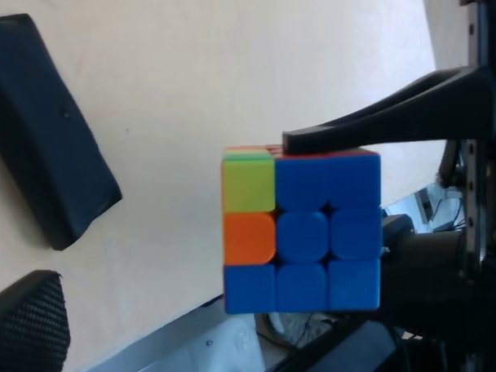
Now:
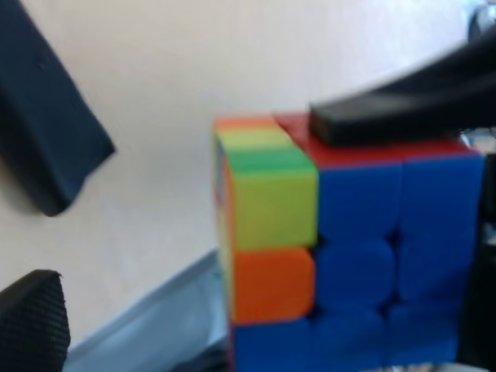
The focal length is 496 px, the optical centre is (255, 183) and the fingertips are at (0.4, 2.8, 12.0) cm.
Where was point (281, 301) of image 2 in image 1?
[253, 253]
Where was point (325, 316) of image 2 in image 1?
[285, 265]
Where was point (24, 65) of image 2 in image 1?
[52, 113]
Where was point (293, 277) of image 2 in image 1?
[262, 234]
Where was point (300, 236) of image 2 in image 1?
[264, 204]
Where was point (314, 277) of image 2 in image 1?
[275, 235]
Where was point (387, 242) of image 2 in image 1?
[322, 212]
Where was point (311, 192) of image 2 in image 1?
[270, 174]
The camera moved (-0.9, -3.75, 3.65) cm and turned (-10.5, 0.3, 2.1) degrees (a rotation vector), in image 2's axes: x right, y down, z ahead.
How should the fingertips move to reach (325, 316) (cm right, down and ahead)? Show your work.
Same point in image 1: (285, 265)
Lens distortion: small
Corrected for the turn = (285, 265) rotated by (10.5, -0.3, -2.1) degrees = (283, 172)
Parallax in y = 172 - 316 = -144 px
Pixels from centre = 172 - 183 = -11 px
Depth = (focal length × move down - pixels from centre × move ahead) / parallax = (496 × (-3.75) - (-11) × 3.65) / (-144) = (-1860 - (-40.15)) / (-144) = -1819.85 / (-144) = 12.6 cm
Right of the camera = (x - centre x) × depth / focal length = (325 - 255) × 12.6 / 496 = 1.8 cm
Down from the camera = (y - centre y) × depth / focal length = (316 - 183) × 12.6 / 496 = 3.4 cm
From the fingertips = (right, down, depth) - fingertips = (1.8, 3.4, 12.6) - (0.4, 2.8, 12.0) = (1.4, 0.6, 0.6) cm
Is that point where the fingertips would close? yes
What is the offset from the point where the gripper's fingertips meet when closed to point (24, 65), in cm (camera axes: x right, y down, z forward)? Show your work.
Same point in image 1: (52, 113)
Lens distortion: small
Corrected for the turn = (52, 113) rotated by (10.5, -0.3, -2.1) degrees = (36, 25)
Parallax in y = 25 - 65 = -40 px
Pixels from centre = 25 - 183 = -158 px
Depth = (focal length × move down - pixels from centre × move ahead) / parallax = (496 × (-3.75) - (-158) × 3.65) / (-40) = (-1860 - (-576.7)) / (-40) = -1283.3 / (-40) = 32.1 cm
Right of the camera ≈ -14.7 cm
Down from the camera ≈ -7.5 cm
From the fingertips = (right, down, depth) - fingertips = (-14.7, -7.5, 32.1) - (0.4, 2.8, 12.0) = (-15.1, -10.3, 20.1) cm
Is that point where the fingertips would close? no
